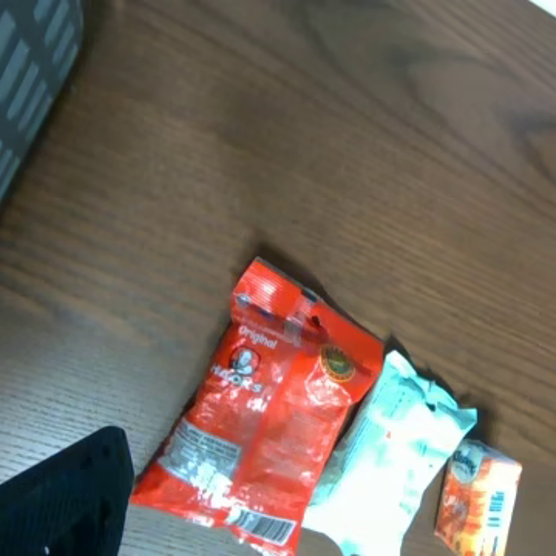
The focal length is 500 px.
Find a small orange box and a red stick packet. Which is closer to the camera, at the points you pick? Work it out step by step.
Small orange box: at (484, 471), depth: about 33.4 cm
Red stick packet: at (233, 476), depth: about 29.7 cm
Comparison: 29.7 < 33.4
Closer: red stick packet
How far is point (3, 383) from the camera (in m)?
0.291
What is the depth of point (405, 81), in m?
0.372
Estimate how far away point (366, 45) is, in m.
0.363
